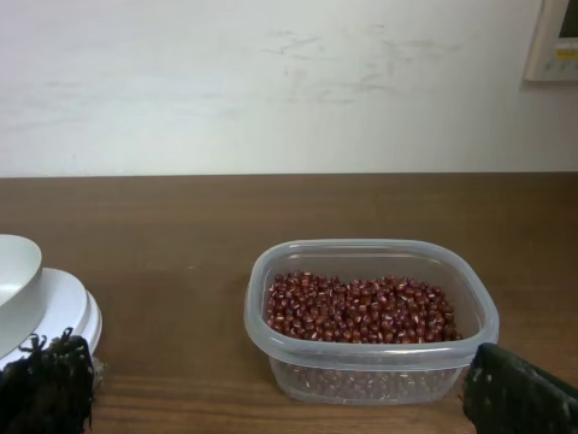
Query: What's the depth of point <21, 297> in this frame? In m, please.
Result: 0.255
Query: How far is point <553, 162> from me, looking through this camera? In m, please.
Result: 0.611
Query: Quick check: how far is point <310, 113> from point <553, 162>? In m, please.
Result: 0.389
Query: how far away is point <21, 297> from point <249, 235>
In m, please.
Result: 0.252
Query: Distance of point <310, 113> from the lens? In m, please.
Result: 0.581
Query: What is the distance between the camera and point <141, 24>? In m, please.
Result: 0.525
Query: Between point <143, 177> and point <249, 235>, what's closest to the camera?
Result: point <249, 235>
